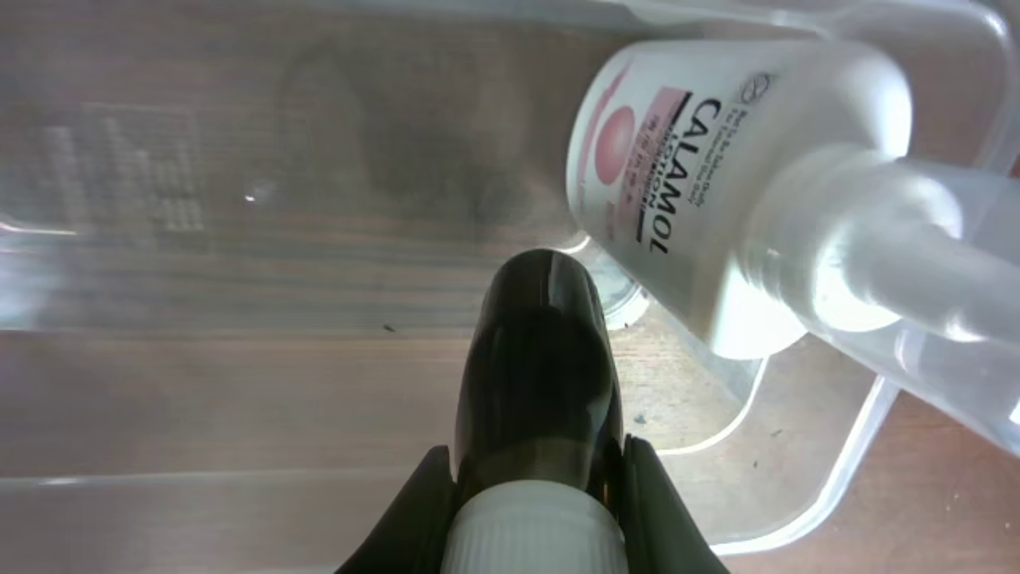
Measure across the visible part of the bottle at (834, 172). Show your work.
Physical span: about 5.8 cm
Edge pixels: (776, 351), (875, 51)
Apparent span = sqrt((875 - 776)^2 + (351 - 51)^2) = 316 px
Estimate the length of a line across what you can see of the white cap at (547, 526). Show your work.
Physical span: about 2.1 cm
Edge pixels: (451, 526), (617, 526)
Apparent span = 617 - 451 = 166 px
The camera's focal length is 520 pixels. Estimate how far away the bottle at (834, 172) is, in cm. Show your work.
Distance = focal length * physical span / apparent span = 520 * 5.8 / 316 = 9.5 cm
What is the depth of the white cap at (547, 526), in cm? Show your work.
Distance = focal length * physical span / apparent span = 520 * 2.1 / 166 = 6.6 cm
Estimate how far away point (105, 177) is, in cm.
16.6
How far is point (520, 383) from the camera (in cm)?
9.0
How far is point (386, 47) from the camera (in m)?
0.16
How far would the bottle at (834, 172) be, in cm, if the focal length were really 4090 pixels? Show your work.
Distance = focal length * physical span / apparent span = 4090 * 5.8 / 316 = 75.1 cm
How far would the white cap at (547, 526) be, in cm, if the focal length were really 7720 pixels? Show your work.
Distance = focal length * physical span / apparent span = 7720 * 2.1 / 166 = 97.7 cm
